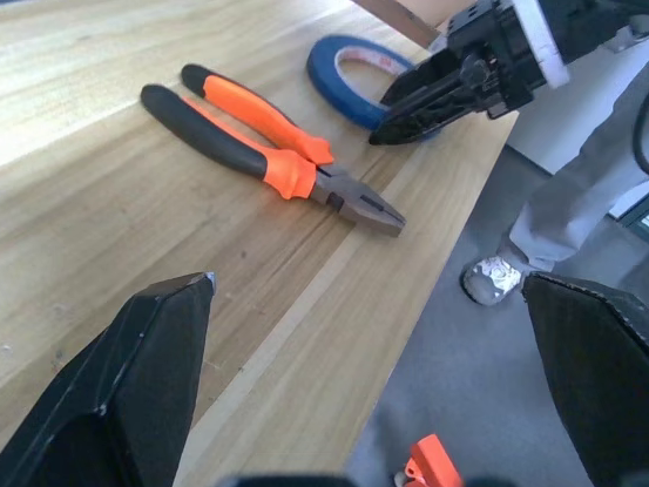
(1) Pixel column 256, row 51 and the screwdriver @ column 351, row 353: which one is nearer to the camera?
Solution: I don't see a screwdriver.
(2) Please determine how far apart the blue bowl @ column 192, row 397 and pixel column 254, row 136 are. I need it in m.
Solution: The camera can't see the blue bowl from here.
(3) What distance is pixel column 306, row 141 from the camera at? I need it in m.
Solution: 0.258 m
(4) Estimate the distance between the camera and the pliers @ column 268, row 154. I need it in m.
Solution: 0.239 m
